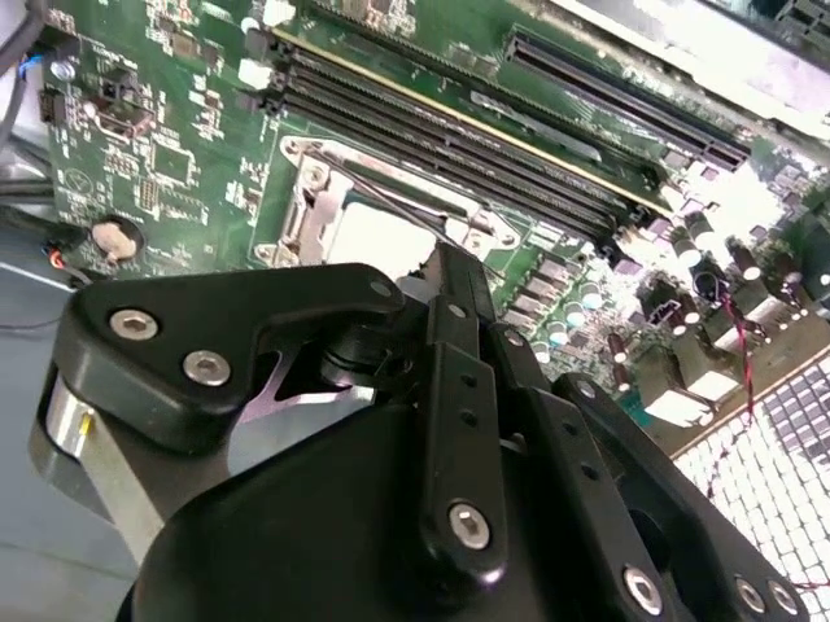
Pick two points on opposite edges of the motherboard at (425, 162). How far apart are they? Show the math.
Actual size ≈ 29.8 cm
Edge pixels: (52, 68), (799, 258)
Size in pixels = √((799 − 52)² + (258 − 68)²) = 771 px
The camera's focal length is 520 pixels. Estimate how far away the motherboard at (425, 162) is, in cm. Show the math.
Depth = focal length × actual size ÷ size in pixels = 520 × 29.8 ÷ 771 = 20.1 cm
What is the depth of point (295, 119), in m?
0.193
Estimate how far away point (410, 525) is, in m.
0.065
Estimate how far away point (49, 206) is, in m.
0.253
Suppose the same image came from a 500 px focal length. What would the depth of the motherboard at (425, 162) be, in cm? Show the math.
Depth = focal length × actual size ÷ size in pixels = 500 × 29.8 ÷ 771 = 19.3 cm
